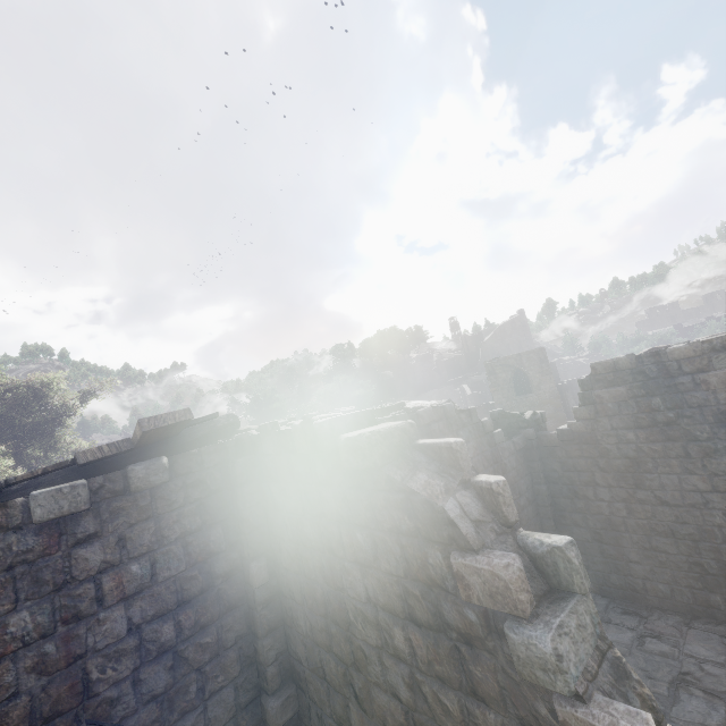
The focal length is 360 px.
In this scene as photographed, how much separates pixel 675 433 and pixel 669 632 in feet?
15.9

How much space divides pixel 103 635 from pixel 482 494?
485cm

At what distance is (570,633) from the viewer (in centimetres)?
250

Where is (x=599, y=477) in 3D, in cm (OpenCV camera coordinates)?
(698, 337, 1072)

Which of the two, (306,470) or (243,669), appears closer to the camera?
(306,470)

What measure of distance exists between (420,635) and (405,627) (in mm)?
187

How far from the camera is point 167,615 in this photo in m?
4.82

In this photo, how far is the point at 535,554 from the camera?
2.92m

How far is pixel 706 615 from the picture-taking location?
9.17 metres

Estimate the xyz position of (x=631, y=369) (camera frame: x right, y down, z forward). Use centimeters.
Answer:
(732, 17, 990)

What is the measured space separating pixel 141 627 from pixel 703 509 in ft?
39.9

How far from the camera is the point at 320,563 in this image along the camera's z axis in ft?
15.0

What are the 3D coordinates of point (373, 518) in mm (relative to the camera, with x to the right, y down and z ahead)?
(111, 1604, 3732)

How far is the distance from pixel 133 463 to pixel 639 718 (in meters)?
6.13

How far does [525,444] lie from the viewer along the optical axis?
468 inches

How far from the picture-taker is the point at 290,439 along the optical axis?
4.88 meters

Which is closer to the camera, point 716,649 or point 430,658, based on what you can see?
point 430,658

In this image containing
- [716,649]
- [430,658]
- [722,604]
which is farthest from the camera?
[722,604]

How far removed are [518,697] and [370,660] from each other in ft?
6.02

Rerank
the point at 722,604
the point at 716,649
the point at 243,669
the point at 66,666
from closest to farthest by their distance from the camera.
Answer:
the point at 66,666, the point at 243,669, the point at 716,649, the point at 722,604

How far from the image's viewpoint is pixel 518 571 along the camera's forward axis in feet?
8.54

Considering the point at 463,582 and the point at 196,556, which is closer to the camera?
the point at 463,582

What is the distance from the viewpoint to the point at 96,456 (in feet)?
16.5
